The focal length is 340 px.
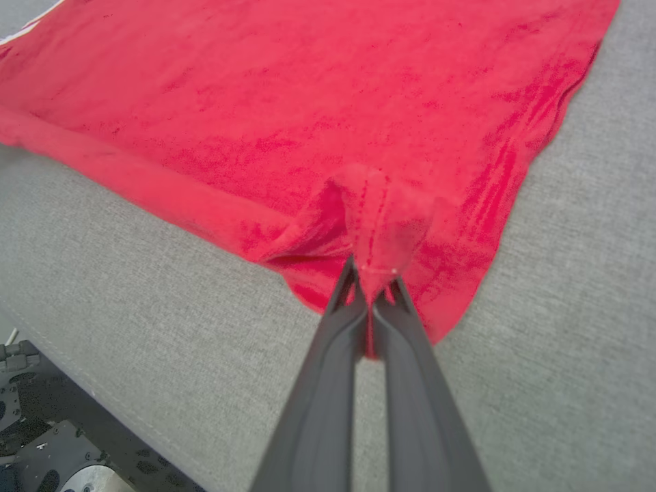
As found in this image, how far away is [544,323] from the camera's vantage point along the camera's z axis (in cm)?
12.8

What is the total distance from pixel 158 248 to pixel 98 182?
7.0 centimetres

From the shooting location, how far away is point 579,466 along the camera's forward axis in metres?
0.113

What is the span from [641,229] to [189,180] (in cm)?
22.5

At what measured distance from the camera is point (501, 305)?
0.134 metres

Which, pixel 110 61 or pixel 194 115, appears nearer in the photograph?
pixel 194 115

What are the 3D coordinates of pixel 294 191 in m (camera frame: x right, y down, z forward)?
(-0.018, -0.029, 0.176)

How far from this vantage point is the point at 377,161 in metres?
0.168

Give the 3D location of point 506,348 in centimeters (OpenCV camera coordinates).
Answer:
(7.3, 4.2, 13.0)

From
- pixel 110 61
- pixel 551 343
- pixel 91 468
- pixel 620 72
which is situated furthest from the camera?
pixel 91 468

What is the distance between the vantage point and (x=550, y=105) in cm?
15.4

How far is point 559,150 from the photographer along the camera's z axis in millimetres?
148

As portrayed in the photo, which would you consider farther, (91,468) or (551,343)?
(91,468)

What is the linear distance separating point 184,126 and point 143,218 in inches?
2.39

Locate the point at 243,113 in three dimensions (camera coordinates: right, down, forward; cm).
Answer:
(-5.0, -7.9, 20.3)

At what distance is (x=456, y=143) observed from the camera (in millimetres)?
162

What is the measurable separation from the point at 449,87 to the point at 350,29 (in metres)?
0.082

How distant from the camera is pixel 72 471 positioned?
36.8 centimetres

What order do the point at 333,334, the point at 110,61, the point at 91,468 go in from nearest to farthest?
the point at 333,334
the point at 110,61
the point at 91,468

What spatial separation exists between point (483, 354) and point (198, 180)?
171 mm

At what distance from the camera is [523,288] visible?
13.4 cm

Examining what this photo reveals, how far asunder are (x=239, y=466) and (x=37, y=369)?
0.391 meters

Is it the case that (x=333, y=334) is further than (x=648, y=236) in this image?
No
